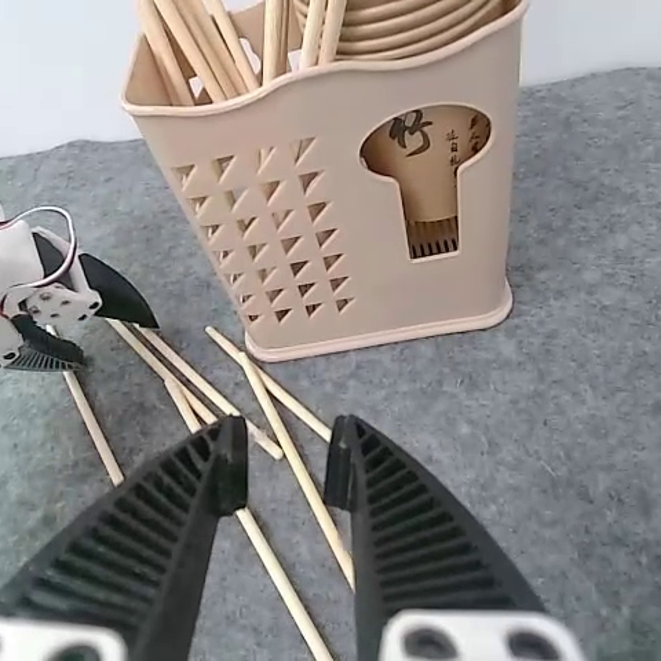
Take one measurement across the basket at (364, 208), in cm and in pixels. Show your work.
True span ≈ 13.3 cm
Edge pixels: (181, 201), (511, 168)
Span in the image = √((511 − 181)² + (201 − 168)²) = 332 px
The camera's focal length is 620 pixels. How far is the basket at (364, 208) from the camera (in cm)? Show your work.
Depth = focal length × true span ÷ span in the image = 620 × 13.3 ÷ 332 = 24.8 cm
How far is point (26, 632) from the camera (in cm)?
7.4
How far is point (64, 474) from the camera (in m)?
0.323
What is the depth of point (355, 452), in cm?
11.8
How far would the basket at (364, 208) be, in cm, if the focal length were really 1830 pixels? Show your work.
Depth = focal length × true span ÷ span in the image = 1830 × 13.3 ÷ 332 = 73.3 cm
